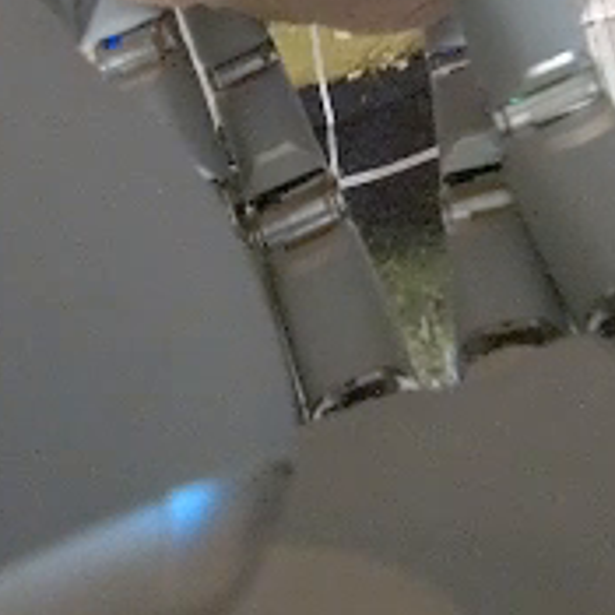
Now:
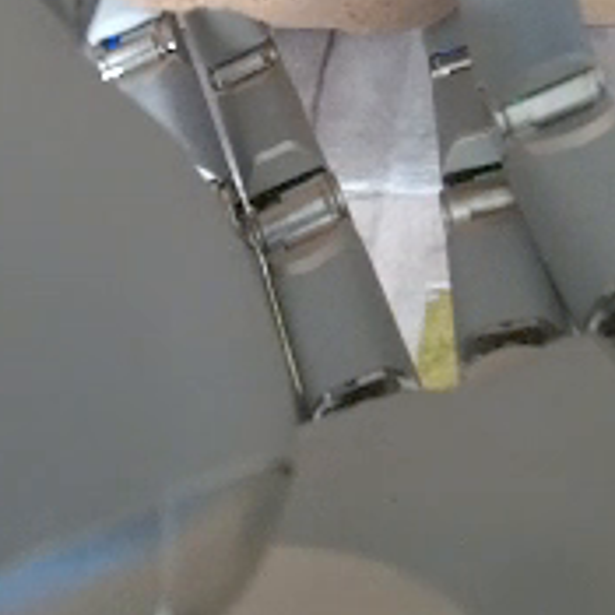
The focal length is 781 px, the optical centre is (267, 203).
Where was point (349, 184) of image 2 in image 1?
out of view
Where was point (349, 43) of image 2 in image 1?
out of view
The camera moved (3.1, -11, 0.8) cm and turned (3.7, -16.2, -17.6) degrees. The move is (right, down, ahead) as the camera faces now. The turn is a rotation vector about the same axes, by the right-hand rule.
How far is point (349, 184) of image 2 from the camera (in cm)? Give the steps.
In image 1: out of view, so can't triangulate
Depth by eye: about 54.4 cm
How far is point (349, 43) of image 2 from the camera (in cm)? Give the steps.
In image 1: out of view, so can't triangulate
Depth by eye: about 59.5 cm
